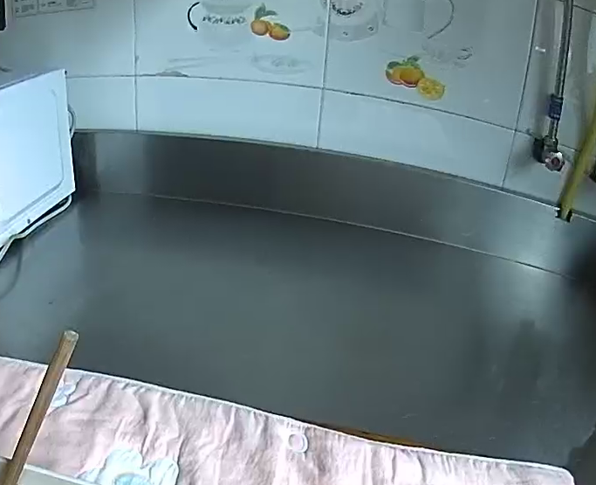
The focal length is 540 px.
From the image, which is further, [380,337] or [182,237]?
[182,237]

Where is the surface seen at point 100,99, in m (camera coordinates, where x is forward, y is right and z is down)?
(0.948, -0.352, -0.287)

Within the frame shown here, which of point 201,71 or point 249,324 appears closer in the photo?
point 249,324

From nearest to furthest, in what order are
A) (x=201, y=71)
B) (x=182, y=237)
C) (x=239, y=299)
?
(x=239, y=299) → (x=182, y=237) → (x=201, y=71)

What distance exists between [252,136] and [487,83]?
0.42 metres

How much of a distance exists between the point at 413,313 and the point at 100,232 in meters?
0.50

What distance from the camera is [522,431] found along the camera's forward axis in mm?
534

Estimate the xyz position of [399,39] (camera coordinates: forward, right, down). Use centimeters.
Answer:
(84.4, 17.3, -34.4)

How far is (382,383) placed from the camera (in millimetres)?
572

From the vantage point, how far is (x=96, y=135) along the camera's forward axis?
967 millimetres

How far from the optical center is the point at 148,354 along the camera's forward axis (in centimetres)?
56.3

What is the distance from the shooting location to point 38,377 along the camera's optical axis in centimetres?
49.1

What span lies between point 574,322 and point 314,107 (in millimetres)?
548

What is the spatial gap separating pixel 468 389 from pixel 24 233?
27.76 inches

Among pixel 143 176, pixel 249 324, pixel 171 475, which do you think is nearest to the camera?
pixel 171 475

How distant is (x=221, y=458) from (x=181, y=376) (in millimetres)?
131

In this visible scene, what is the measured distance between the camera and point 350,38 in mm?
857

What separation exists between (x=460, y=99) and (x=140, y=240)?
57.5 centimetres

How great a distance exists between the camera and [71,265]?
0.73m

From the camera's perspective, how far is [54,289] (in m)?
0.67

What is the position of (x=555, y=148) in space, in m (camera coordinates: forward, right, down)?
(0.835, 0.434, -0.184)

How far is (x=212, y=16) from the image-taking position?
865 mm

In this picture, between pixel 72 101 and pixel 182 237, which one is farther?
pixel 72 101
